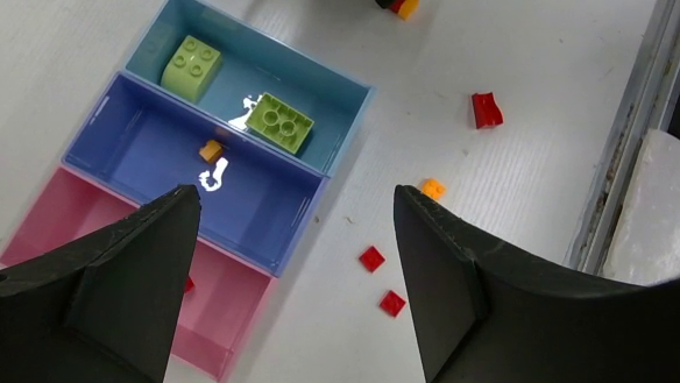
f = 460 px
1. Relative to the longer yellow-green brick at (281, 120), is the gripper on the right or the left in this photo?
Right.
2. If I jog the gripper right, will it be heading toward the square yellow-green brick at (192, 64)?
No.
3. Moving 30 cm along the pointing direction, do the gripper's fingertips undershoot the longer yellow-green brick at (281, 120)?
No.
